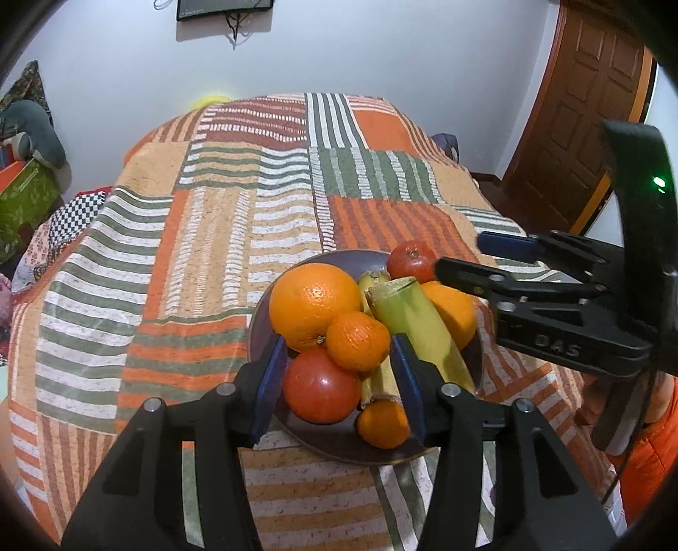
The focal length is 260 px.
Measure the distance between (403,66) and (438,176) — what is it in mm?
1092

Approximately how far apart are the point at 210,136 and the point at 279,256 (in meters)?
0.267

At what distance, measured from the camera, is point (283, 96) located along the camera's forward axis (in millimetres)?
477

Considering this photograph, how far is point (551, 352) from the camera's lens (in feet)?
0.254

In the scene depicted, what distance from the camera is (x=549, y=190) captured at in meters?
1.405

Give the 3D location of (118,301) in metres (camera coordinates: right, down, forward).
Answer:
(-0.224, 0.028, 0.191)

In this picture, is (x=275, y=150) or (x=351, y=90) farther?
(x=351, y=90)

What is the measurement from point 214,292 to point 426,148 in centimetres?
52.2

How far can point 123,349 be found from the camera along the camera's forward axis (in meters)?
0.165

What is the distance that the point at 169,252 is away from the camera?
244 millimetres

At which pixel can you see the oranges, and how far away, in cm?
(315, 304), 15.9 cm

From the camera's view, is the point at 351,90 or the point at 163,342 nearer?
the point at 163,342

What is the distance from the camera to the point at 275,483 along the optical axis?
126 mm

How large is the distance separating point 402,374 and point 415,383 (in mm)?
13

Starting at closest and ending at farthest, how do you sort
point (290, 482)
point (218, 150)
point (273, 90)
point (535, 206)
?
point (290, 482) < point (218, 150) < point (273, 90) < point (535, 206)

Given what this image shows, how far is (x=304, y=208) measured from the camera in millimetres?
308

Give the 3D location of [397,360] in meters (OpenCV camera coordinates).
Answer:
(0.024, 0.037, 0.105)

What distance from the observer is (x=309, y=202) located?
31.8 centimetres
